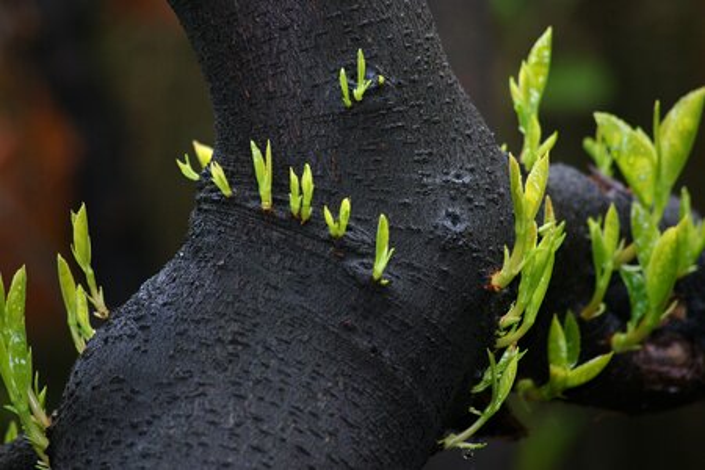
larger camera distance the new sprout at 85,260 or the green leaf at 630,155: The green leaf.
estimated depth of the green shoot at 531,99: 18.7 in.
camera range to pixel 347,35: 15.6 in.
